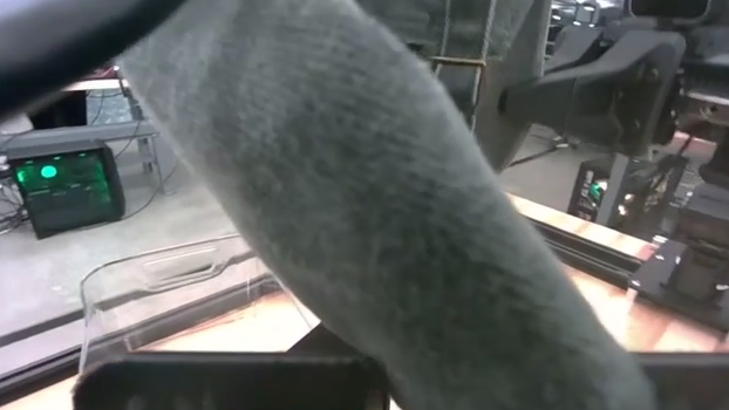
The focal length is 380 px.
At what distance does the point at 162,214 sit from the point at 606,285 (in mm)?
2560

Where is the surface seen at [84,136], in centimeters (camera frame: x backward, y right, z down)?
(-230.9, -169.5, -41.6)

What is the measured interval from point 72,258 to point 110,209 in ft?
1.732

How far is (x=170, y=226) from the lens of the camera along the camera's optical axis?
2.334m

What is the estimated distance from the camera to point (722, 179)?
0.413m

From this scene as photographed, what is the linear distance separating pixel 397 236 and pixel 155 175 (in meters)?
3.272

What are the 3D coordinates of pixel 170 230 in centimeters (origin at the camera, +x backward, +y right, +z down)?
(-229.2, -116.8, 15.2)

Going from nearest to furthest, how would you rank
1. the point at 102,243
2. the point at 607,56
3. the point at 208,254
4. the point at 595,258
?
the point at 607,56, the point at 208,254, the point at 595,258, the point at 102,243

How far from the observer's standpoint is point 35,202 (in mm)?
2212

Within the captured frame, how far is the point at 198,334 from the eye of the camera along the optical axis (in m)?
0.410

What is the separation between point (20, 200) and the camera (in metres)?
2.325

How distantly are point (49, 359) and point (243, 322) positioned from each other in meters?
0.186

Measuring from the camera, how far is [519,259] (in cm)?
5.3

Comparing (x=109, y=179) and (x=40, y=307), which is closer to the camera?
(x=40, y=307)

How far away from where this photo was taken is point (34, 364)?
1.217 feet

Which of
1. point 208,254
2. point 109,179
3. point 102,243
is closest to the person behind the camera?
point 208,254

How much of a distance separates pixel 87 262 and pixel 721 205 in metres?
2.434

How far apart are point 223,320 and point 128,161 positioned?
123.89 inches

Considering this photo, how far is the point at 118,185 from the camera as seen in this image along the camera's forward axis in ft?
8.085

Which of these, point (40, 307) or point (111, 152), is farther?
point (111, 152)

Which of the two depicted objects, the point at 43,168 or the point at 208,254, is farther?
the point at 43,168

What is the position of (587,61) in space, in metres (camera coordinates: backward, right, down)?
(-0.191, 0.113, -0.073)

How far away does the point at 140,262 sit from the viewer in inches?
16.67
